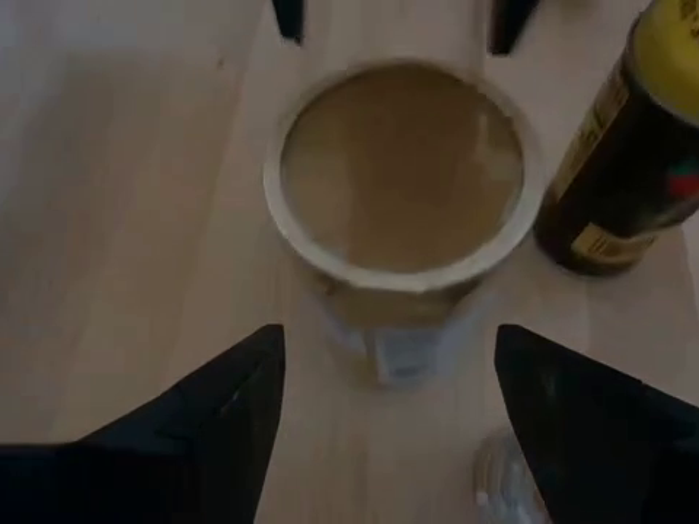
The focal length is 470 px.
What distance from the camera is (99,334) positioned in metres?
0.204

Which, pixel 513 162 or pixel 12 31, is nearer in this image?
pixel 513 162

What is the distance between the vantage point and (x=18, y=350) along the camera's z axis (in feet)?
0.668

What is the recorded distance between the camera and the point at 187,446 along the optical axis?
2.25 inches

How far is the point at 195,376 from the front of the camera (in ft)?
0.254

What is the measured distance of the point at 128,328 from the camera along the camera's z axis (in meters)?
0.205

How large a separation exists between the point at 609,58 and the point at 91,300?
0.286 meters

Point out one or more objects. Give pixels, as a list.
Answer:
- tan-lidded spice jar (398, 175)

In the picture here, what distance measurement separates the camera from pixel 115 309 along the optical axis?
209 mm

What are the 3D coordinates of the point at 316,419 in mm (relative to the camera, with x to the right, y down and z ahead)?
(-13, 62, 184)

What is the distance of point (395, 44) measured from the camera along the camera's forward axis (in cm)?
26.3

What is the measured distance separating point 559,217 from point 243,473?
156mm

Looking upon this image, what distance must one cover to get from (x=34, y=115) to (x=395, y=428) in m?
0.253

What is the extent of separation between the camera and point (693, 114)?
114 mm

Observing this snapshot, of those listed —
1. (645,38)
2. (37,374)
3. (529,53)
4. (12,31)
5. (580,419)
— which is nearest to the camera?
(580,419)

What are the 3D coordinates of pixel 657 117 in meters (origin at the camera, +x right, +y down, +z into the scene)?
(0.080, -0.038, 0.122)

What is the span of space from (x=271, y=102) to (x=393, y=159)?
16.0 centimetres

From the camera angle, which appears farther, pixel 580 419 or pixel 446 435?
pixel 446 435
